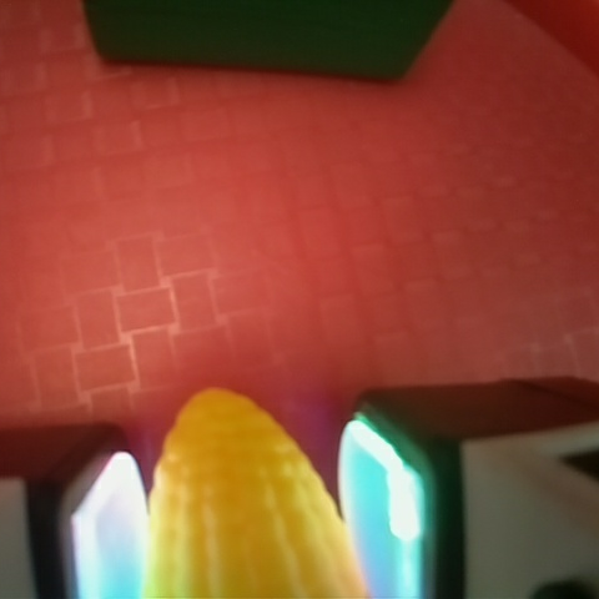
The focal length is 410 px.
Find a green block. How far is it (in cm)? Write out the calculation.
Position in the image: (261, 31)
Endpoints: (92, 39), (428, 39)
Size in pixels = 428 - 92 = 336 px
Physical size ≈ 6.1 cm
Distance from the camera = focal length · physical size / size in pixels = 410 · 6.1 / 336 = 7.4 cm
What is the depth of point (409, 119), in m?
0.083
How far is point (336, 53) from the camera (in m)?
0.075
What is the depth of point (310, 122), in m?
0.081
